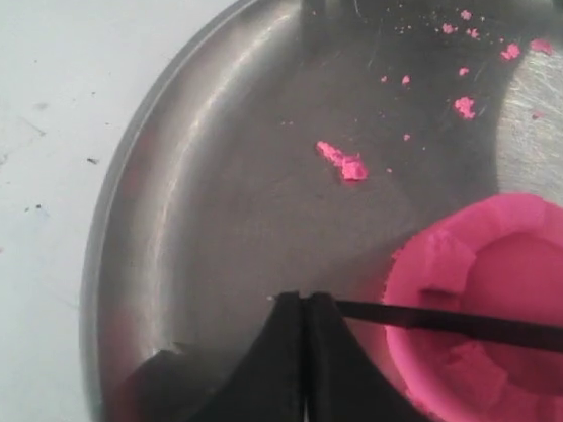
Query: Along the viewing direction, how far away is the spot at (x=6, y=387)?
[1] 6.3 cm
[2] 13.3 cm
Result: 2
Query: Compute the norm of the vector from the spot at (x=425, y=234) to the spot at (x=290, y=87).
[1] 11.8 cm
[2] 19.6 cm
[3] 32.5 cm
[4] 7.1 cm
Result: 4
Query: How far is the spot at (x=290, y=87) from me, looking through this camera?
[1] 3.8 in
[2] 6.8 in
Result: 2
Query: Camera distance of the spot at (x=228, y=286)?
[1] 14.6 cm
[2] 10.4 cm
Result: 1
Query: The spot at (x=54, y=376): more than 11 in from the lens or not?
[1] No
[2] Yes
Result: 1
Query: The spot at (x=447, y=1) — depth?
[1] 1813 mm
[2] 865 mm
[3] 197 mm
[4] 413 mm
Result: 3
